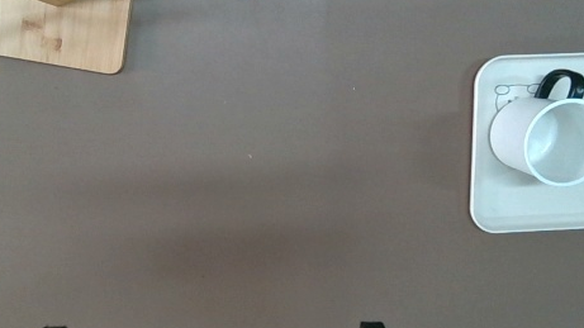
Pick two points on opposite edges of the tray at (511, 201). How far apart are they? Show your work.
True size ≈ 22.0 cm
Edges: (559, 55), (559, 229)
Size in pixels = 229 - 55 = 174 px
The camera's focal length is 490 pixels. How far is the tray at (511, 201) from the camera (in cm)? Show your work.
Depth = focal length * true size / size in pixels = 490 * 22.0 / 174 = 62.0 cm
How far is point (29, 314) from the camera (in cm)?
61.3
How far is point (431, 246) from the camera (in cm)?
61.9
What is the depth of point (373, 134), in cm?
59.3
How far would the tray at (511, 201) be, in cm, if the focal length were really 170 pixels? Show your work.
Depth = focal length * true size / size in pixels = 170 * 22.0 / 174 = 21.5 cm
